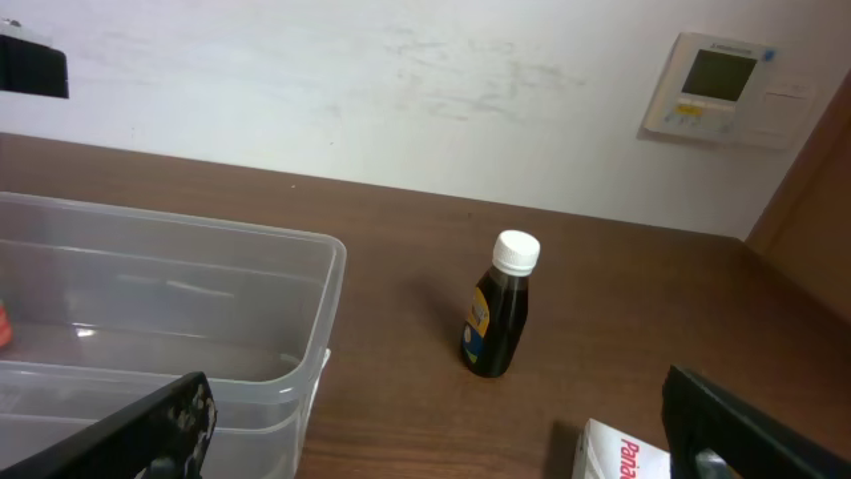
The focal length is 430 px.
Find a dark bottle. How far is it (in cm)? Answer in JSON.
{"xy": [495, 325], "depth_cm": 31.3}
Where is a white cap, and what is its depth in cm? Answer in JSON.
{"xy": [519, 246], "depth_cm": 29.4}
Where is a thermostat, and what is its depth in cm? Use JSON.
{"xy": [716, 72], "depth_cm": 57.6}
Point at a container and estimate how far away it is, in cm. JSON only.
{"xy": [149, 294], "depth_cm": 29.6}
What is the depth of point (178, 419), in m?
0.078
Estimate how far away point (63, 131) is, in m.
0.582
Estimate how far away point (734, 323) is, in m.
0.477
